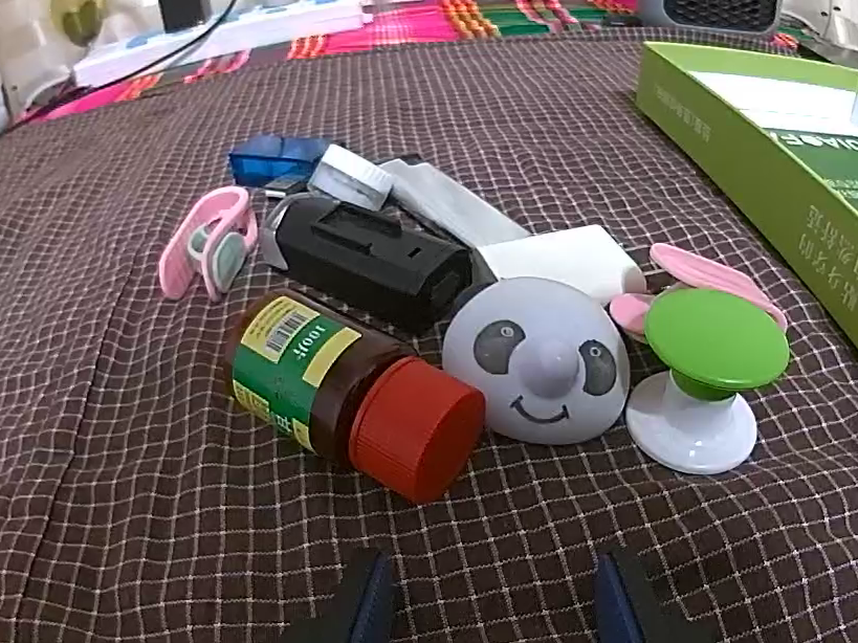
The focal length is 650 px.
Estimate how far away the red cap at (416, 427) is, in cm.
12.9
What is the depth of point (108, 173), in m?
0.28
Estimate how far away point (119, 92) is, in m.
0.40
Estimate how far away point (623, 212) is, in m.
0.22
